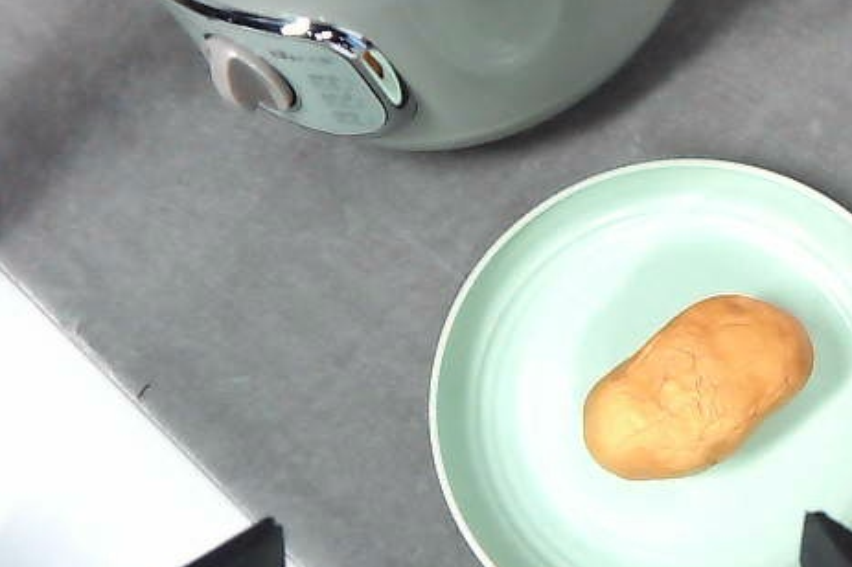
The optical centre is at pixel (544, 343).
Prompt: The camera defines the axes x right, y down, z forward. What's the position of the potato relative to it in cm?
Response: (6.7, 0.6, 29.6)

